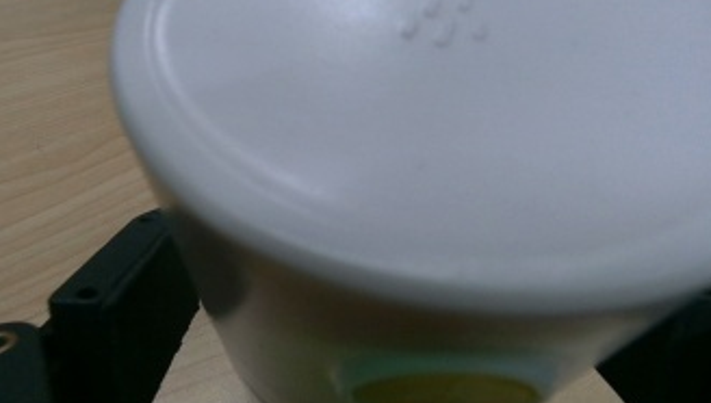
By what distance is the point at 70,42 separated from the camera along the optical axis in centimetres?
24.7

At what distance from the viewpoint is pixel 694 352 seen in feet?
0.23

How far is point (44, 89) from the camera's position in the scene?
0.22m

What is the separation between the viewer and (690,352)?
0.07 meters

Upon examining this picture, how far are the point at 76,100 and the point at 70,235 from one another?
8.0 centimetres

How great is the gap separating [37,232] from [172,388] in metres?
0.09

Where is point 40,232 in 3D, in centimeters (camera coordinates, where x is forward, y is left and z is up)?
(17.9, 12.7, -1.3)

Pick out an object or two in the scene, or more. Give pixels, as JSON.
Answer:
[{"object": "jar", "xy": [445, 124]}]

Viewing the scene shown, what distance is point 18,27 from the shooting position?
0.823 ft

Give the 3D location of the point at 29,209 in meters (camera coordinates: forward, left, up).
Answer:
(0.184, 0.135, -0.003)

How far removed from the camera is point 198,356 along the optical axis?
6.34 inches

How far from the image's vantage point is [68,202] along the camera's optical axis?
7.42 inches

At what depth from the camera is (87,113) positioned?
218 mm
